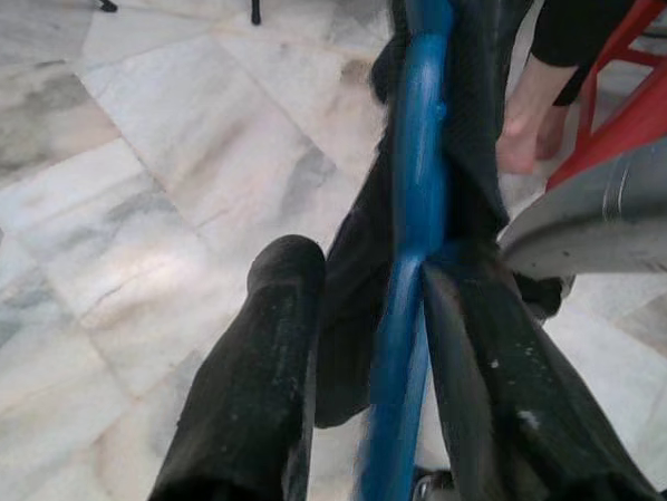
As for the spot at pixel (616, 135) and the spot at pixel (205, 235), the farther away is the spot at pixel (205, 235).
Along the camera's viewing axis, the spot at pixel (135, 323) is 80.9 cm out.
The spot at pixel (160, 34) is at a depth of 101.9 cm.
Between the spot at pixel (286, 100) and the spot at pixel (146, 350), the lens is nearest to the spot at pixel (146, 350).
